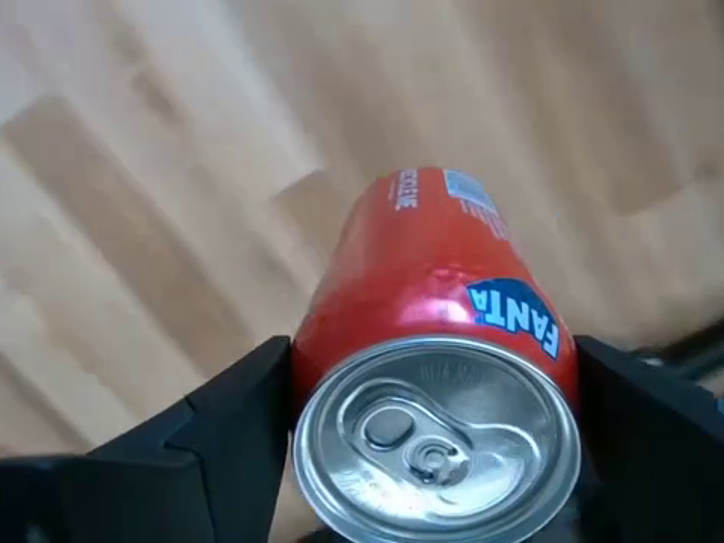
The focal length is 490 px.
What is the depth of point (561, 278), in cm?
28.4
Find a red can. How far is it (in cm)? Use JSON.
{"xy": [442, 285], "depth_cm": 8.8}
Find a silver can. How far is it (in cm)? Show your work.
Position in the image: (436, 436)
Edge pixels: (294, 439), (578, 439)
Span in pixels = 578 - 294 = 284 px
Actual span ≈ 5.0 cm
Depth = focal length × actual span / span in pixels = 490 × 5.0 / 284 = 8.6 cm
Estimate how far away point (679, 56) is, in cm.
24.8
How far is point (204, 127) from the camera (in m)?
0.252
